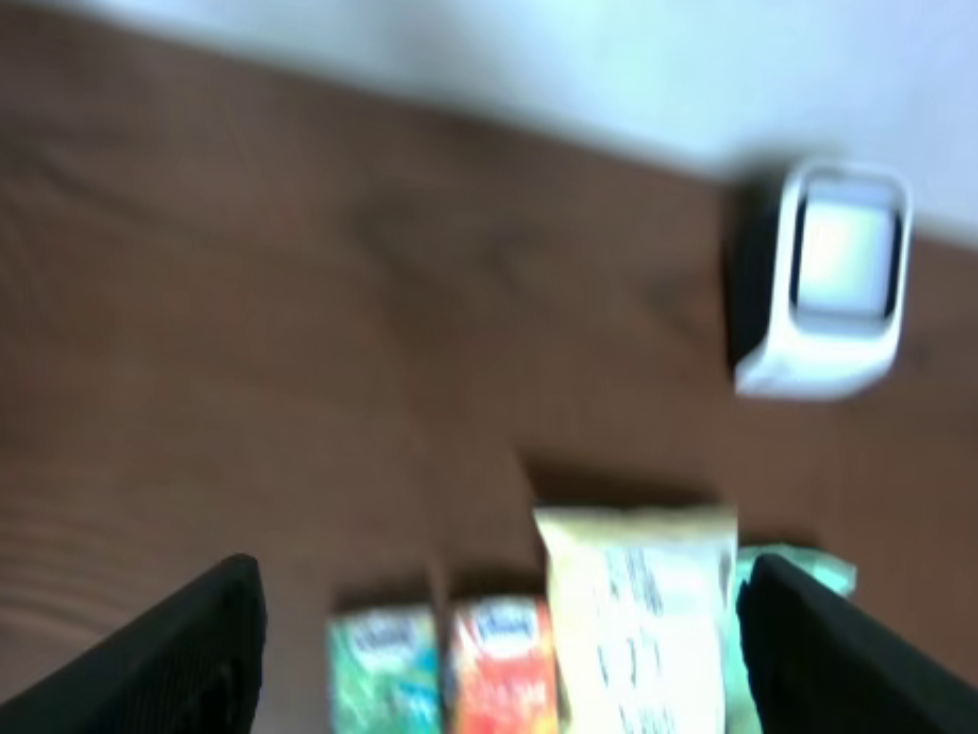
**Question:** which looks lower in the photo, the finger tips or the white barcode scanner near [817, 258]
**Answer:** the finger tips

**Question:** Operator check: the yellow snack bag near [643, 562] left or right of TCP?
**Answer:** right

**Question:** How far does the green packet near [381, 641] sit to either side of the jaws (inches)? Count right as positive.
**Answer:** -2.3

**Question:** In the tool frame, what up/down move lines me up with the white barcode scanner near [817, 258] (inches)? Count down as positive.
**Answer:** 2.1

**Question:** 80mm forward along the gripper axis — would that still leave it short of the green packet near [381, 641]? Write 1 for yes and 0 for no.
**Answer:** 1

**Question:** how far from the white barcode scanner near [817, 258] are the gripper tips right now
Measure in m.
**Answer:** 0.365

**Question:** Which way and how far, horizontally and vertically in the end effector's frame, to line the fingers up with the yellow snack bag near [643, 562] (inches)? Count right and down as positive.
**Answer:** [2.8, 6.8]

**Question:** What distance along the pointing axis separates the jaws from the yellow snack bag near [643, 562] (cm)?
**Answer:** 19.1

